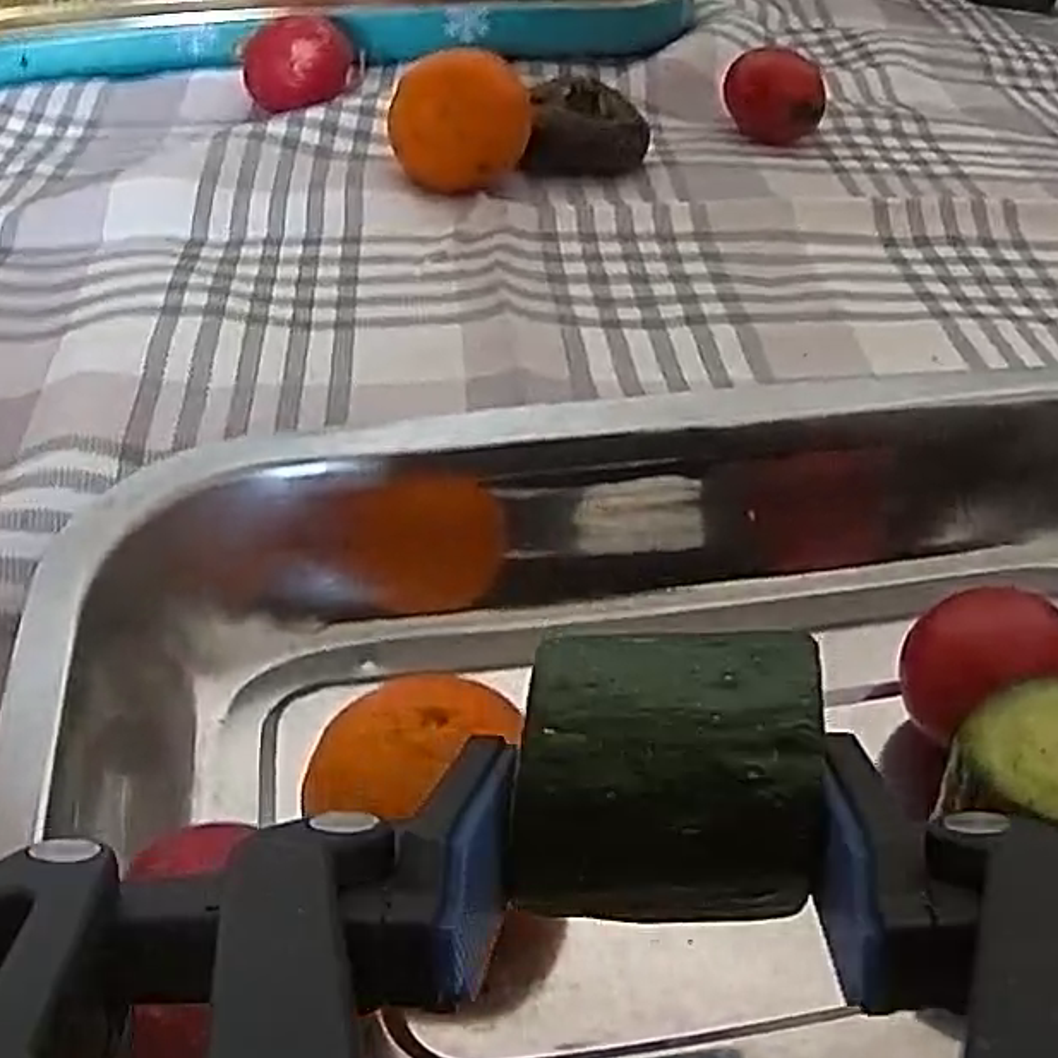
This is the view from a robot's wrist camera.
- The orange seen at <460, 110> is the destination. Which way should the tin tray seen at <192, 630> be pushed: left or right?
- right
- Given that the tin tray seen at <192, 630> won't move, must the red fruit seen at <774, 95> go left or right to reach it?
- left
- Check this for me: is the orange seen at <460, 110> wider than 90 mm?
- no
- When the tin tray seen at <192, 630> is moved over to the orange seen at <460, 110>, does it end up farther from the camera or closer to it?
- farther
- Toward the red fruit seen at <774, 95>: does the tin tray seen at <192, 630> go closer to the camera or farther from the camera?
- farther
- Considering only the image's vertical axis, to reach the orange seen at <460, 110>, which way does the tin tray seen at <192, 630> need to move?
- up
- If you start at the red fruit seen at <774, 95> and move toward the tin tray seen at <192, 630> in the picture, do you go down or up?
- down
